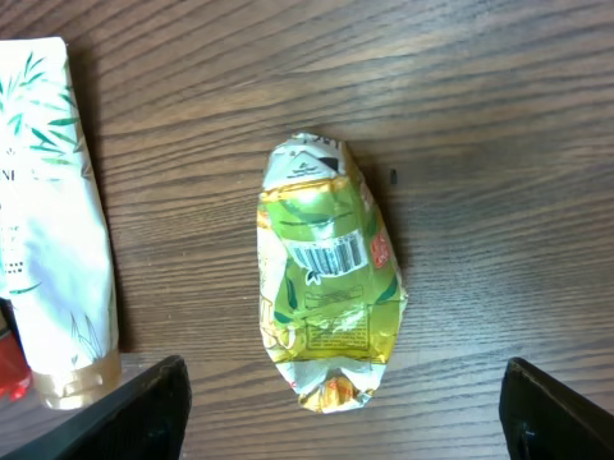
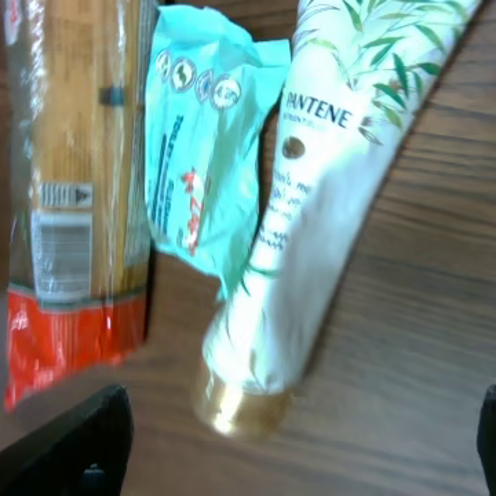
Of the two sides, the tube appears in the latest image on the right.
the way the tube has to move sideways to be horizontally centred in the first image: right.
